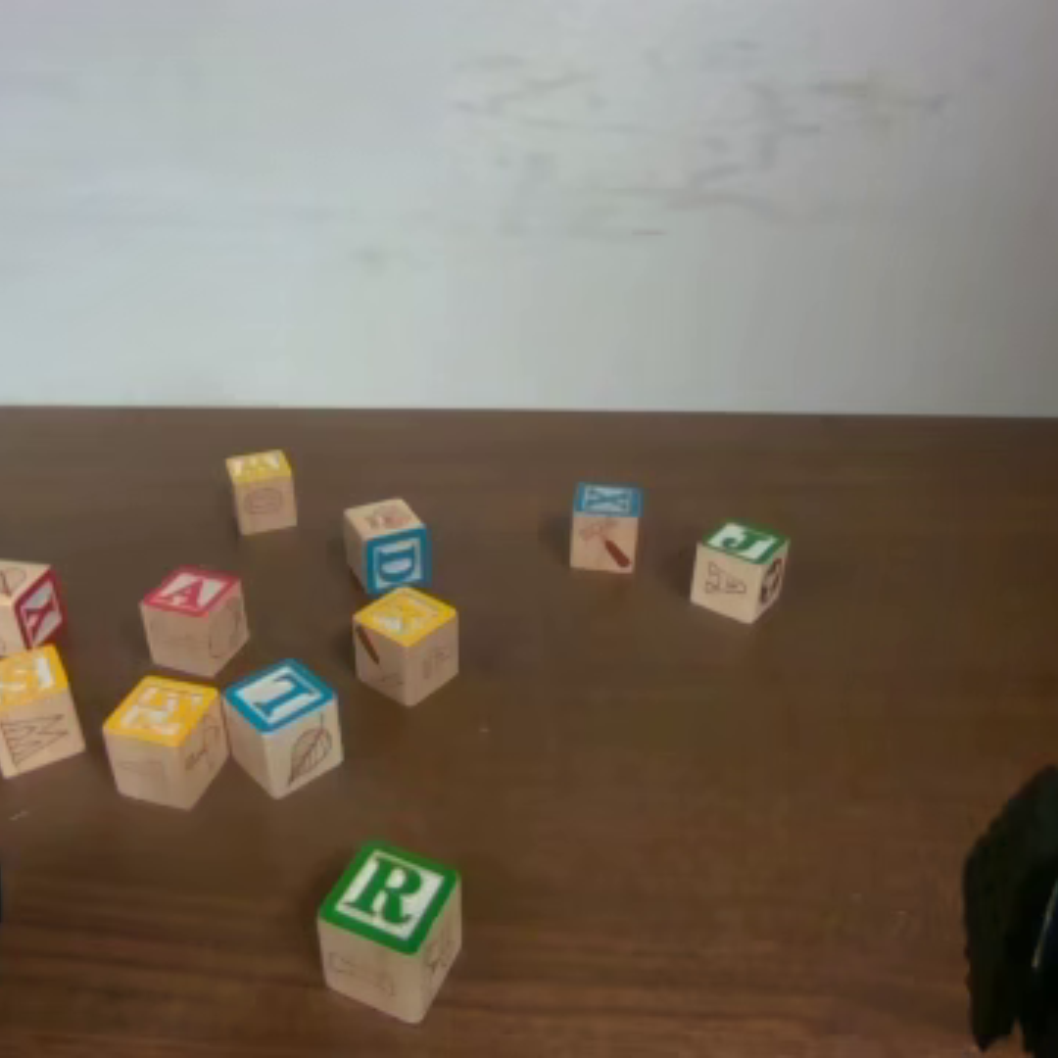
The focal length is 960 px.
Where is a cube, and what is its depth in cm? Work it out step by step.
Pixel: (389, 924)
Edge pixels: (359, 998), (422, 859)
Apparent size = sqrt((422 - 359)^2 + (998 - 859)^2) = 153 px
Physical size: about 4.1 cm
Distance = focal length * physical size / apparent size = 960 * 4.1 / 153 = 25.7 cm
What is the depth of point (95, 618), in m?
0.434
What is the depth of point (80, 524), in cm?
51.2
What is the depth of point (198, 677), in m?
0.396
